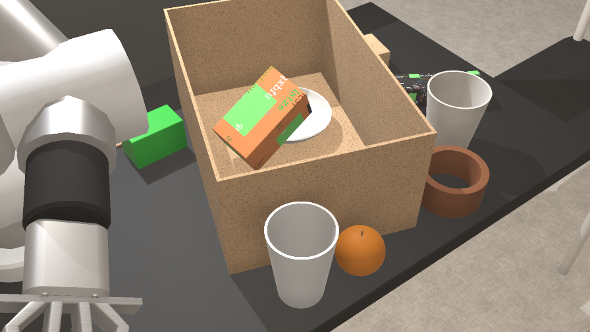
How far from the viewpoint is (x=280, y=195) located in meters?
0.661

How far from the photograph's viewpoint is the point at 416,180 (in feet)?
2.365

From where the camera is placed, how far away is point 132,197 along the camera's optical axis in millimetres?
830

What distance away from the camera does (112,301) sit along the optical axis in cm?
42.5

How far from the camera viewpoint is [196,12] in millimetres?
890

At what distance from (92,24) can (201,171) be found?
46.7 cm

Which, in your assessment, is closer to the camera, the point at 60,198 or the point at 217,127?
the point at 60,198

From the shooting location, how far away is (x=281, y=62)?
1002mm

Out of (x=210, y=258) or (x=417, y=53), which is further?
(x=417, y=53)

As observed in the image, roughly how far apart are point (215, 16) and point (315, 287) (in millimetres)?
466

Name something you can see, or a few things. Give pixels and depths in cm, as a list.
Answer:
- cup (301, 240): 70.4 cm
- box (263, 118): 79.8 cm
- block (157, 138): 85.7 cm

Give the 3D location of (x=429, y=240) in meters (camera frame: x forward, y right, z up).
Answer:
(0.775, 0.179, -0.099)

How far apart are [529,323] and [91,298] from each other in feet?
4.767

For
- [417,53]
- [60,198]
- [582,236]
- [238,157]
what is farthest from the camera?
[582,236]

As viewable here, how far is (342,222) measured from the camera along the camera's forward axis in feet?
2.402

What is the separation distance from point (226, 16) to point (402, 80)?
12.08 inches

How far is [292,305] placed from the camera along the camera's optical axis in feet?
2.287

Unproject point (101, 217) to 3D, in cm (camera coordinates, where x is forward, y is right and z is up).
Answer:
(45.0, -15.1, -4.0)
